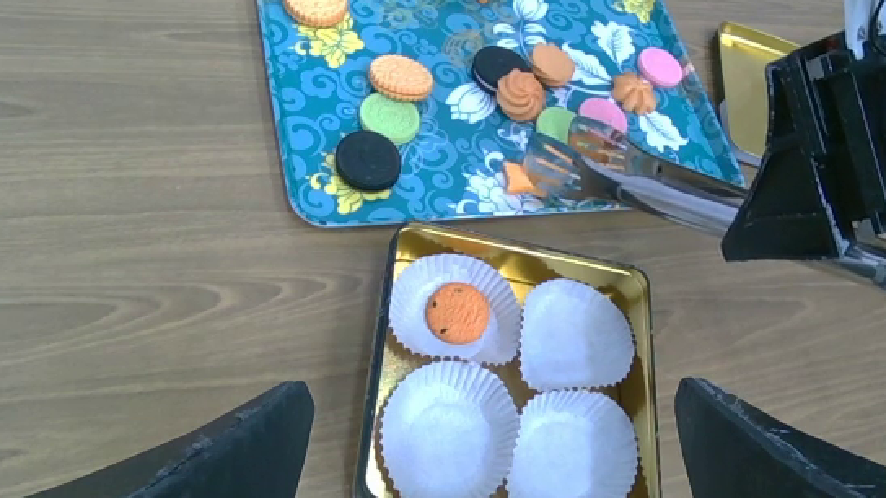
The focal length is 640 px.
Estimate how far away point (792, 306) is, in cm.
52.4
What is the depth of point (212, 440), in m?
0.10
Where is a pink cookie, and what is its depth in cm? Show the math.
Position in the image: (660, 69)
Opposite edges: (642, 50), (676, 84)
Apparent span = √((676 - 642)² + (84 - 50)²) = 48 px
Real span ≈ 4.4 cm
Distance from the camera = focal length · real span / apparent span = 640 · 4.4 / 48 = 58.7 cm
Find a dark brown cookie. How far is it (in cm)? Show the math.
Position in the image: (365, 163)
Opposite edges: (334, 155), (399, 168)
Apparent span = √((399 - 334)² + (168 - 155)²) = 66 px
Real span ≈ 4.5 cm
Distance from the camera = focal length · real span / apparent span = 640 · 4.5 / 66 = 43.6 cm
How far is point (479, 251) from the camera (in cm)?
41.5
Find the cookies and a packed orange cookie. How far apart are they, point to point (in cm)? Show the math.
Cookies: at (401, 75), depth ≈ 47.1 cm
Packed orange cookie: at (455, 313), depth ≈ 41.3 cm
Difference in the image plane ≈ 18.3 cm
Depth difference = 47.1 - 41.3 = 5.8 cm
Straight-line distance = √(difference in the image plane² + depth difference²) = √(18.3² + 5.8²) = 19.2 cm
